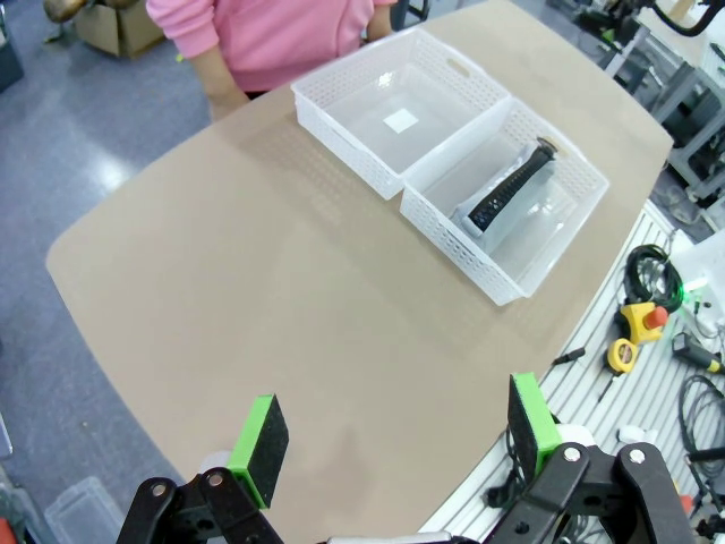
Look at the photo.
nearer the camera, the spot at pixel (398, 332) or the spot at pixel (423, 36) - The spot at pixel (398, 332)
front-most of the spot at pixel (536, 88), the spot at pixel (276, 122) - The spot at pixel (276, 122)
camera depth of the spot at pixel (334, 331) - 49 centimeters
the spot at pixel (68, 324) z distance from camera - 126 centimeters
